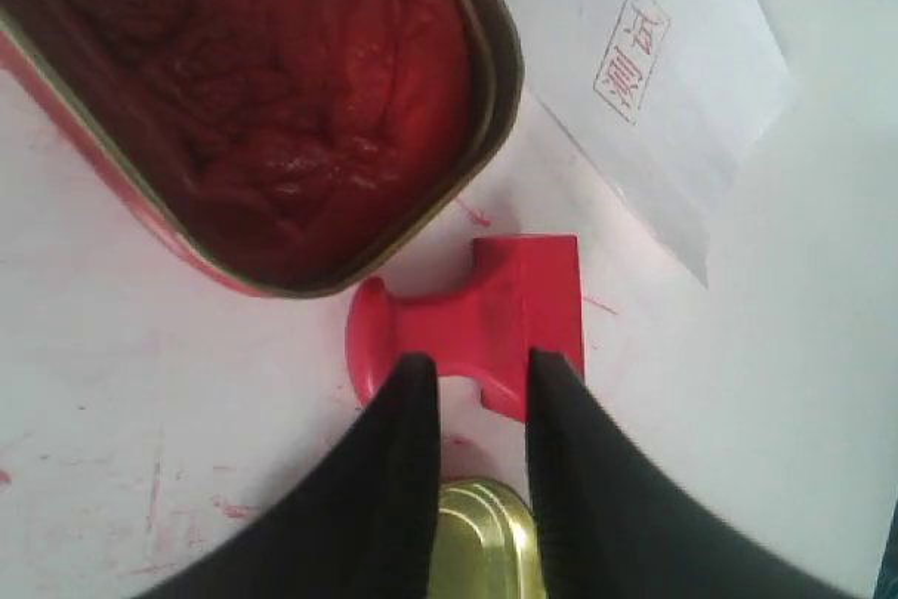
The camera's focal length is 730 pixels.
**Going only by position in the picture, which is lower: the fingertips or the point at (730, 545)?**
In the picture, the point at (730, 545) appears lower than the fingertips.

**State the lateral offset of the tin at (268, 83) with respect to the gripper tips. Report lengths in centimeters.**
4.0 cm to the left to line up with the tin at (268, 83).

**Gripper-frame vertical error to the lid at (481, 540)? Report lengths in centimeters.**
The up/down move of the end effector in its own frame that lines it up with the lid at (481, 540) is 6.1 cm down.

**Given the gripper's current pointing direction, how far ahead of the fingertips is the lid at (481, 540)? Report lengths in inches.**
1.3 in or so.

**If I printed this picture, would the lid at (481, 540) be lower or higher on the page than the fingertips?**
In the picture, the lid at (481, 540) appears lower than the fingertips.

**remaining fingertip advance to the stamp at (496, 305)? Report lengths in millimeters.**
41 mm more.

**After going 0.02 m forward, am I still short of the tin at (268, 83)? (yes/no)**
Yes

